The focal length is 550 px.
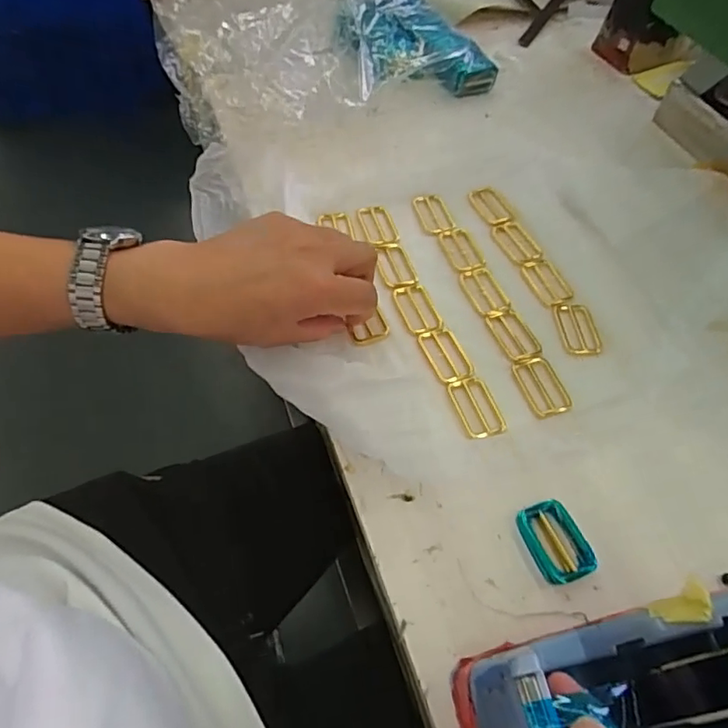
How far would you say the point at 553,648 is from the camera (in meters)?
0.283

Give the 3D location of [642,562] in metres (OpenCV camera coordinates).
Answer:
(0.181, 0.129, 0.358)

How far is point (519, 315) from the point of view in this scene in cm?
46.5

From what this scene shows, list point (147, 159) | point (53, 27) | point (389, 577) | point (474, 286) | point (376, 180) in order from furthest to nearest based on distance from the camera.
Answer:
point (147, 159) → point (53, 27) → point (376, 180) → point (474, 286) → point (389, 577)

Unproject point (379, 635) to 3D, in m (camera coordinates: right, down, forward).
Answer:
(0.015, 0.270, 0.549)

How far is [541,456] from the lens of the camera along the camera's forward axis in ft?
1.273

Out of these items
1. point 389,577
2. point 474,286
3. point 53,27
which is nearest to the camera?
point 389,577

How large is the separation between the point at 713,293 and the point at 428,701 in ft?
1.282

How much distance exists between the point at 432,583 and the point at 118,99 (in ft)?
6.532

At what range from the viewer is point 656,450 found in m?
0.393

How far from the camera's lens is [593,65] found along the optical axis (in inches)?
26.96

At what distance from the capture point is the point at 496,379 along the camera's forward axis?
0.432 metres

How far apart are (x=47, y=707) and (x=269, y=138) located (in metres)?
0.492

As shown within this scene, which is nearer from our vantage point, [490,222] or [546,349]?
[546,349]

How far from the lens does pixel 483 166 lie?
0.535 m

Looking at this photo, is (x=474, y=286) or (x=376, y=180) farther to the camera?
(x=376, y=180)

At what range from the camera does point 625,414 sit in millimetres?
403

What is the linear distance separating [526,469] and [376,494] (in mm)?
106

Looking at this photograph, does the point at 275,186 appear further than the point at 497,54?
No

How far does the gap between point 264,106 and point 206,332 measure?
291 millimetres

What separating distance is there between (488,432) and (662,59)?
0.570 m

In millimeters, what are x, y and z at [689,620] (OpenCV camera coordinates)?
(153, 121, 260)

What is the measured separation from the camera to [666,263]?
18.97 inches
